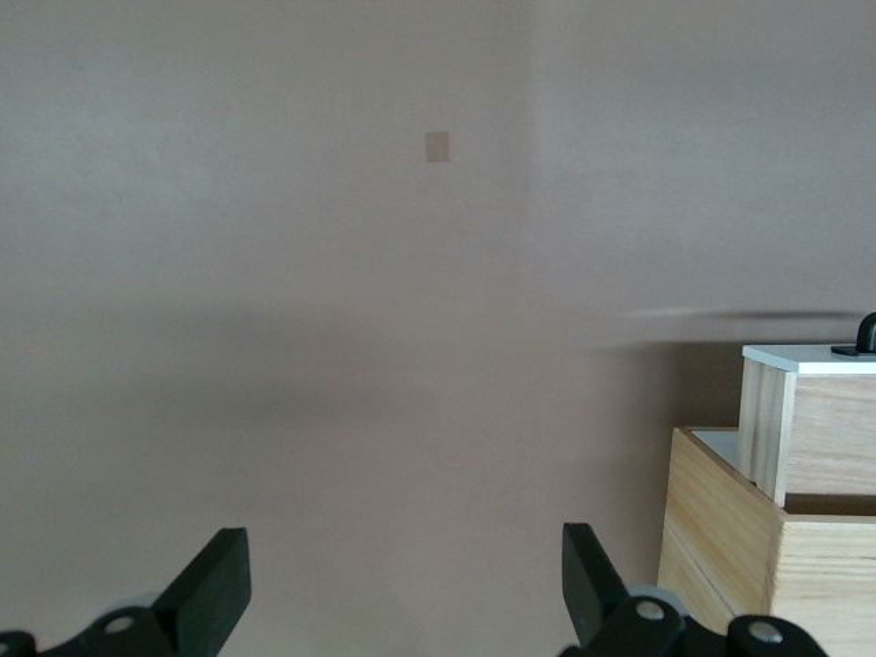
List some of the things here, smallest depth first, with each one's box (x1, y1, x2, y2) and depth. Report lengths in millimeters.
- wooden box: [738, 345, 876, 506], 458 mm
- wooden drawer box: [658, 430, 876, 657], 469 mm

